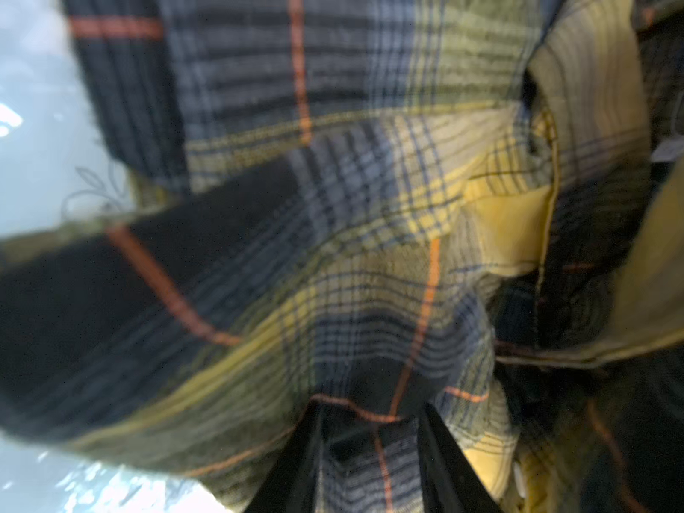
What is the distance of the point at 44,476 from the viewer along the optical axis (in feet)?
0.234

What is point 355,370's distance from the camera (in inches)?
3.63

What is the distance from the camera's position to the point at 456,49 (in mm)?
69

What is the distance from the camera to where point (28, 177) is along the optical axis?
60 millimetres

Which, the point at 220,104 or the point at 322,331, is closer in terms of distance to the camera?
the point at 220,104

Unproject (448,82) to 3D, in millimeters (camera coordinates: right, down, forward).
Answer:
(27, -41, 71)

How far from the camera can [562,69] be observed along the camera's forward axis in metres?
0.081

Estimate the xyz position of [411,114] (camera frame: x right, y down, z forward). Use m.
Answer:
(0.018, -0.033, 0.070)

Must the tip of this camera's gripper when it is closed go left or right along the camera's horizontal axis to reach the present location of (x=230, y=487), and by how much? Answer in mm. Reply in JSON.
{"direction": "left", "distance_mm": 39}

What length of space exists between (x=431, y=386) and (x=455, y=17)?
10.0 centimetres

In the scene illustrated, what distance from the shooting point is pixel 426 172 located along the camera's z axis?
0.072m

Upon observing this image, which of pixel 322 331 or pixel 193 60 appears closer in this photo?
pixel 193 60

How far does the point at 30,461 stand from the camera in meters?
0.069

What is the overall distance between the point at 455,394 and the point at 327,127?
0.315 feet

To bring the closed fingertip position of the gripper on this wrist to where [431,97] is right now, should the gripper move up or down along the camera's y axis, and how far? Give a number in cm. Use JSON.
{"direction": "up", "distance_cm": 8.7}

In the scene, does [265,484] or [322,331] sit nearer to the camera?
[265,484]

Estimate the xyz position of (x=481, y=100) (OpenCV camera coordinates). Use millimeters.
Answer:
(39, -40, 77)

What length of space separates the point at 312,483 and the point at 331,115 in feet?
0.299

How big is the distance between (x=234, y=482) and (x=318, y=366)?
3.6 centimetres

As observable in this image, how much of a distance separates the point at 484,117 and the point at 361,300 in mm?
60

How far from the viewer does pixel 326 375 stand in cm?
9.1

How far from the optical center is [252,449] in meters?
0.083

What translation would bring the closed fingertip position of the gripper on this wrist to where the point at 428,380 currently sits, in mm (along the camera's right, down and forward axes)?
(22, -10, 1)

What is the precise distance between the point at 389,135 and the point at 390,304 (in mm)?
46

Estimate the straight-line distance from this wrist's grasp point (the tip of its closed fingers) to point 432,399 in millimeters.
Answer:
25
